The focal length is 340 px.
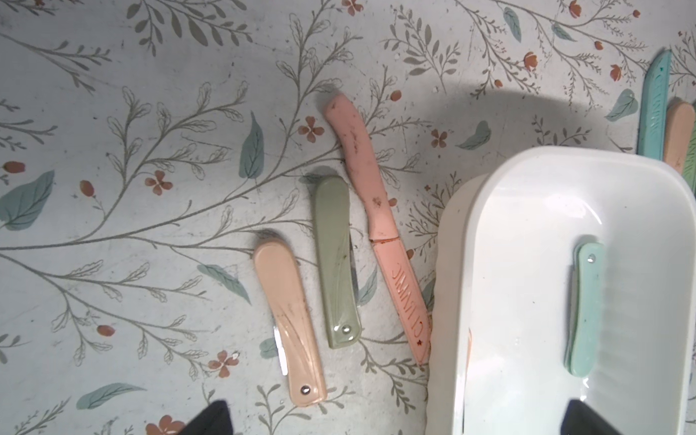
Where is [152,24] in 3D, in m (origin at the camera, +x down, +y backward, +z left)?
(-0.096, -0.199, 0.102)

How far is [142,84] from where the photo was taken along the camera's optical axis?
200 mm

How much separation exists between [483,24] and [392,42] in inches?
2.65

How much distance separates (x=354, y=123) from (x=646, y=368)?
25.2 cm

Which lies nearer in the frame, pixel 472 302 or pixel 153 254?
pixel 153 254

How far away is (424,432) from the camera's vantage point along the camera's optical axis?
0.231 metres

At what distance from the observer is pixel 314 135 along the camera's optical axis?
213mm

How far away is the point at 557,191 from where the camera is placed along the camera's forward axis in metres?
0.229

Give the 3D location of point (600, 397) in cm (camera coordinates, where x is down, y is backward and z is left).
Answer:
(13.1, -23.4, -19.6)

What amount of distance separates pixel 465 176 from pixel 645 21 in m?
0.196

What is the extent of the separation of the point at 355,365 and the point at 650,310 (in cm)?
20.7

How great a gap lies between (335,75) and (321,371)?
173 mm

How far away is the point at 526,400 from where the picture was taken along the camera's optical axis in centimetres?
23.6

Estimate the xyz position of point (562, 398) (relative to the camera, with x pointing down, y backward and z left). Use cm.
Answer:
(13.2, -24.0, -16.8)

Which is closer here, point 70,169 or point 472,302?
point 70,169

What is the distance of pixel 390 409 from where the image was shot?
0.745ft

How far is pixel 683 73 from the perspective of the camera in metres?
0.248

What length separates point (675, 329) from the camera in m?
0.190

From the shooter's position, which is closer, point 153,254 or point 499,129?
point 153,254

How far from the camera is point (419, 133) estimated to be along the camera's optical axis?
0.221 metres

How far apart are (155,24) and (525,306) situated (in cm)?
28.3
